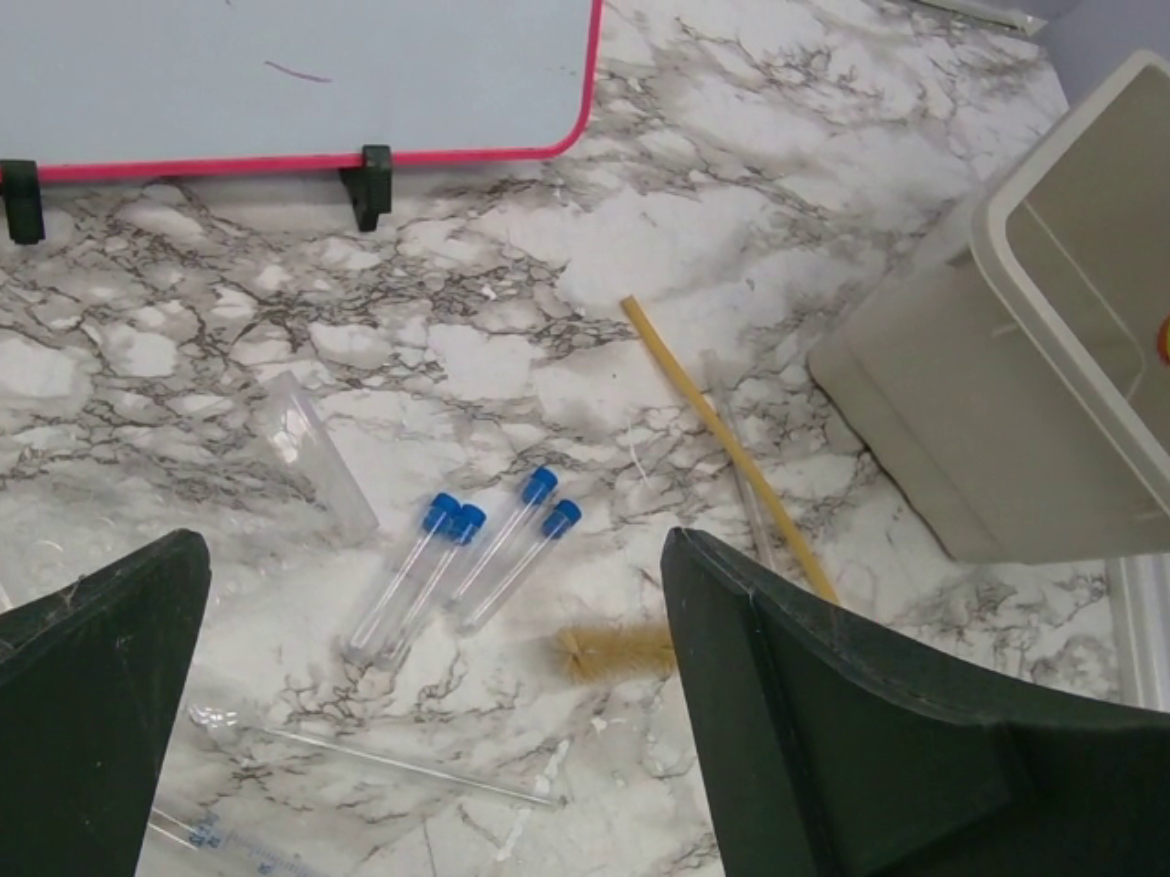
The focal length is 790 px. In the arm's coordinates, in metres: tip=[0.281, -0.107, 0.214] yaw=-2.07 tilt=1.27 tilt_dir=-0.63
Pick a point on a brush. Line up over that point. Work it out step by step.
Brush: pixel (607, 649)
Going straight down, the gripper lands at: (268, 659)
Error right in the picture ≈ 0.159 m
Error up in the picture ≈ 0.011 m
Picture right, in the arm's axes = (cos(yaw), sin(yaw)) = (cos(-2.07), sin(-2.07)) = (-0.479, -0.878)
Picture up, in the arm's axes = (-sin(yaw), cos(yaw)) = (0.878, -0.479)
Move = error right × picture right + error up × picture up = 0.159 × (-0.479, -0.878) + 0.011 × (0.878, -0.479) = (-0.067, -0.145) m
New position = tip + move = (0.281, -0.107) + (-0.067, -0.145) = (0.214, -0.252) m
Length of the move = √((-0.067)² + (-0.145)²) = 0.160 m
Lined up before moving (within 0.02 m)? 0.160 ≥ 0.02, so no
